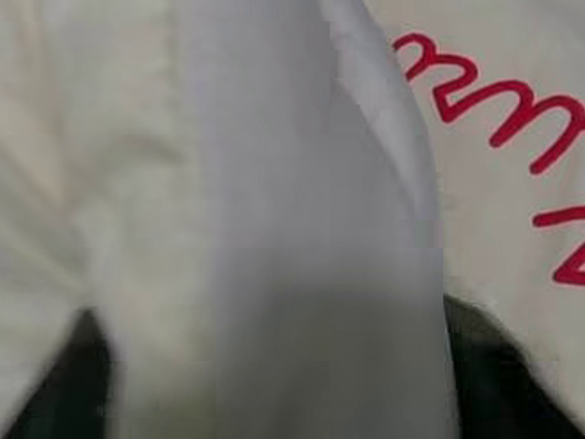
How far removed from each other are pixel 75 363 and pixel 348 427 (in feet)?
0.093

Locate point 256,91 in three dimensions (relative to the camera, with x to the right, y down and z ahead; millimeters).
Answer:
(-4, -13, 75)

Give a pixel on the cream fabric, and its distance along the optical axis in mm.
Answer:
(252,328), 69 mm

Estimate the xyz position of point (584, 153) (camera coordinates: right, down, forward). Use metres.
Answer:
(0.072, -0.017, 0.188)

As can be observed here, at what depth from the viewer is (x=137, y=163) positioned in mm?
74

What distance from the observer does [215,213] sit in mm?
69

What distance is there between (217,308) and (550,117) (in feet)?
0.497

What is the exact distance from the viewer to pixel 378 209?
0.079 metres

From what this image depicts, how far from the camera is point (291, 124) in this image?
75 millimetres

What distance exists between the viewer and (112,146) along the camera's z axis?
0.257ft

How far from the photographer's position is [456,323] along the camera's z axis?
8.1 centimetres

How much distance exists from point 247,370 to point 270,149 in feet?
0.072

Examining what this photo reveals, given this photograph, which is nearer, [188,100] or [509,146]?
[188,100]

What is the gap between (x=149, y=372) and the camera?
0.069 meters

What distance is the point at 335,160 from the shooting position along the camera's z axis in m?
0.078

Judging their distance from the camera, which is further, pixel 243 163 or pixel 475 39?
pixel 475 39
